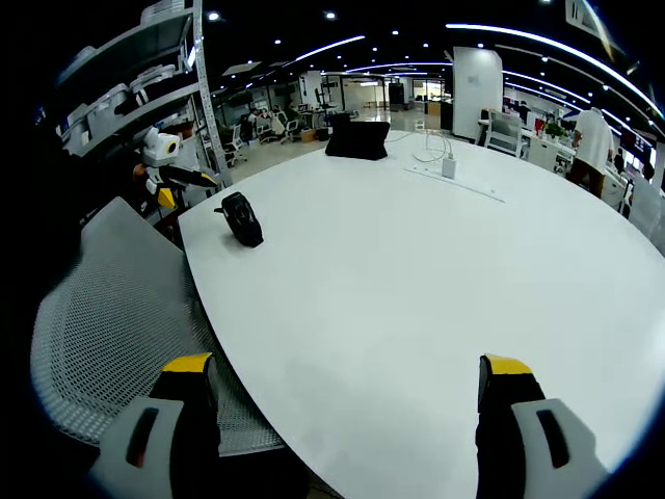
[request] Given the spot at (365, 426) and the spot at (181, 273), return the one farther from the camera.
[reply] The spot at (181, 273).
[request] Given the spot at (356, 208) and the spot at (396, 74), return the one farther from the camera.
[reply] The spot at (396, 74).
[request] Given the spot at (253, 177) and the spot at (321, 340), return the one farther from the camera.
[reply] The spot at (253, 177).
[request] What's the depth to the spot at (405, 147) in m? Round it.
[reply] 0.78 metres.
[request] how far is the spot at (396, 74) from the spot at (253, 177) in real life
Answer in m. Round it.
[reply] 6.44 metres.
